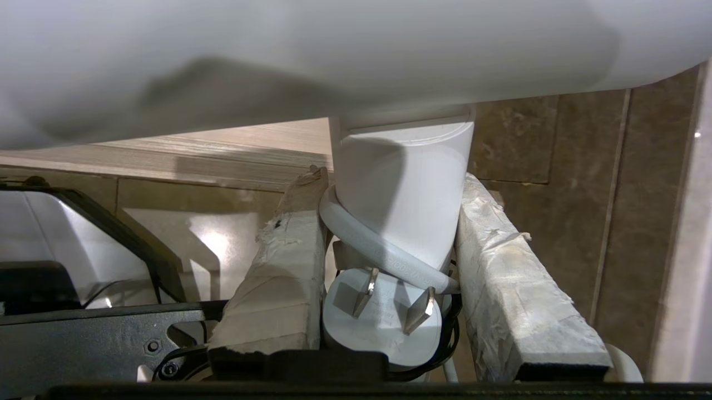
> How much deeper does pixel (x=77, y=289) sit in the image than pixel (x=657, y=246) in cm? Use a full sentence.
Pixel (x=77, y=289) sits deeper in the scene than pixel (x=657, y=246), by 25.8 cm.
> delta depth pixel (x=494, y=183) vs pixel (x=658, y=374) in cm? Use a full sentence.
From the camera, pixel (x=494, y=183) is more distant than pixel (x=658, y=374) by 22.2 cm.
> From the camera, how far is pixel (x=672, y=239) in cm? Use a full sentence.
The range from the camera to pixel (x=672, y=239) is 31.5 cm.
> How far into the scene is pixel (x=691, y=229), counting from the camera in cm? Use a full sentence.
In this image, the depth of pixel (x=691, y=229) is roughly 30.8 cm.
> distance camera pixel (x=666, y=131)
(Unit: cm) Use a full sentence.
The estimated depth of pixel (x=666, y=131) from the camera is 32.3 cm.
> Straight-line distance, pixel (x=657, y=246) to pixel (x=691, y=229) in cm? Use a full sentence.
Pixel (x=691, y=229) lies at a distance from pixel (x=657, y=246) of about 2.9 cm.
